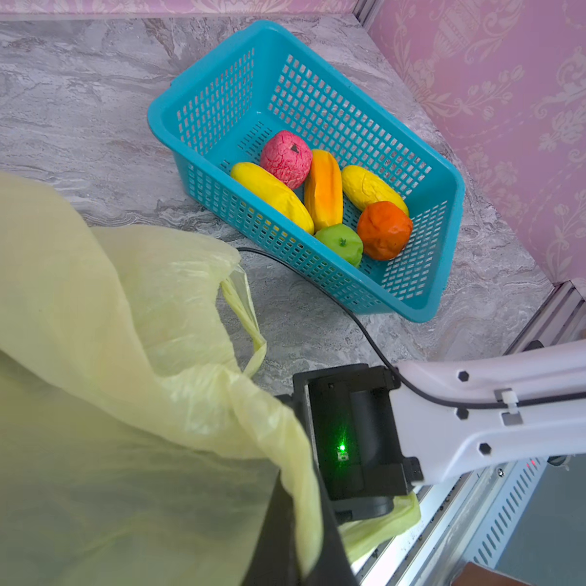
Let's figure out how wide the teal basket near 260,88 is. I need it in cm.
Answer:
25.1 cm.
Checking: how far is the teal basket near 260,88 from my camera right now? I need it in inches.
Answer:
18.9 in.
